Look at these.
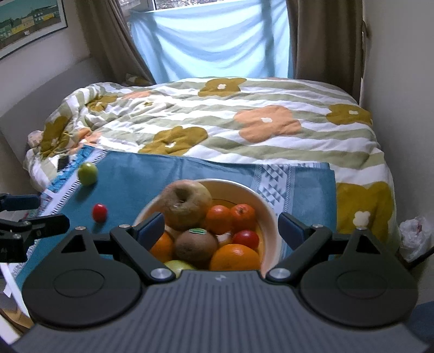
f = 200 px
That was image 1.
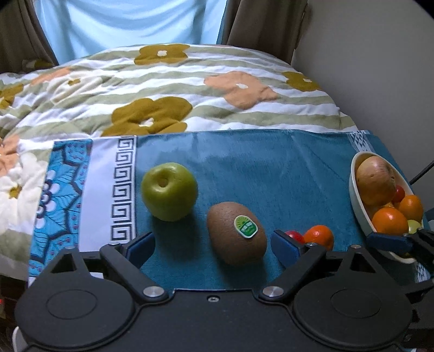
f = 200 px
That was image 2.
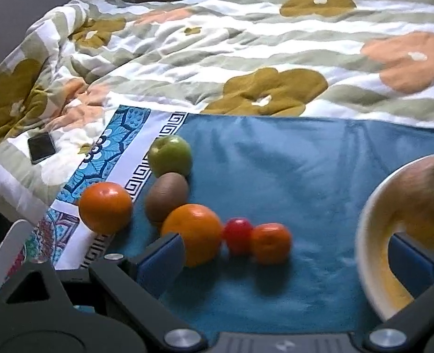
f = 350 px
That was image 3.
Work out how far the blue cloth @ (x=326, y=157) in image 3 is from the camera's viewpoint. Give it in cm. 37.3 centimeters.
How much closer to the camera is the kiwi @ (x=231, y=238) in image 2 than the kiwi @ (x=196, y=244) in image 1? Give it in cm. 6.5 centimeters.
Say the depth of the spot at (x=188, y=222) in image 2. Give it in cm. 20.3 centimeters.
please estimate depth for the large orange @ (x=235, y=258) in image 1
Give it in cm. 19.8 centimeters.
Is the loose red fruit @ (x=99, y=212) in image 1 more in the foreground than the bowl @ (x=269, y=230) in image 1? No.
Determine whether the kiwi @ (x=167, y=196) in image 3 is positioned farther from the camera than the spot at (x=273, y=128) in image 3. No.
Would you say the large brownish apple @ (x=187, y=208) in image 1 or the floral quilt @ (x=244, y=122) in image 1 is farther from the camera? The floral quilt.
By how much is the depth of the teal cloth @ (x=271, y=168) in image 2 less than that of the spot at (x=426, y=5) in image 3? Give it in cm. 61.2 centimeters.
